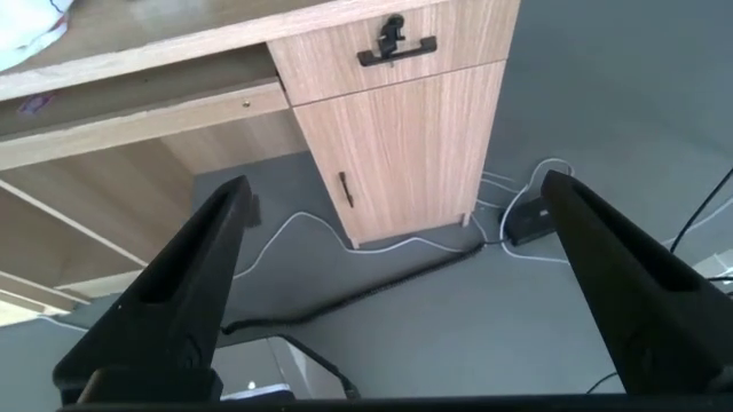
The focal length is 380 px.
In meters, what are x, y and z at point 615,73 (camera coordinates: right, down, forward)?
(0.876, -0.460, 1.299)

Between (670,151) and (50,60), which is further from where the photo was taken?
(670,151)

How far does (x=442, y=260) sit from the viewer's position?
3.456 feet

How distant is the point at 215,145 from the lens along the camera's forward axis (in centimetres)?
113.7

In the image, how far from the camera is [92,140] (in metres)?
0.553

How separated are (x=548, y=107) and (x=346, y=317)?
0.960 m

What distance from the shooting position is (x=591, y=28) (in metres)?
1.430

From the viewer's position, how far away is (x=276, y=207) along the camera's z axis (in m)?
1.185

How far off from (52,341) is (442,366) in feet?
3.058

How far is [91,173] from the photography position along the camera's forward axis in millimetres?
815

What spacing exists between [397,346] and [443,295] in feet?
0.592

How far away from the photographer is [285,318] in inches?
40.51

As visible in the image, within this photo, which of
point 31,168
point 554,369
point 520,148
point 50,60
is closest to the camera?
point 50,60

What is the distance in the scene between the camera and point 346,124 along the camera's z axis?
0.599 meters

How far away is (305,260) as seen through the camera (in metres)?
1.104

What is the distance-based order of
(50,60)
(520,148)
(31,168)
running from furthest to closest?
(520,148) → (31,168) → (50,60)

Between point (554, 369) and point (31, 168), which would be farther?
point (554, 369)

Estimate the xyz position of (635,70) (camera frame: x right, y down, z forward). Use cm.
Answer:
(94.3, -47.1, 129.7)

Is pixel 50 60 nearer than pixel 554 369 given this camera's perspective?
Yes

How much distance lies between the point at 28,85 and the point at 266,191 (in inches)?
30.80

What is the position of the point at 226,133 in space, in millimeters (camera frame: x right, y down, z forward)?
(-413, -212, 1102)

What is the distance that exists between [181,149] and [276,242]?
40.2cm

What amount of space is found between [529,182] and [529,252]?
0.224 meters
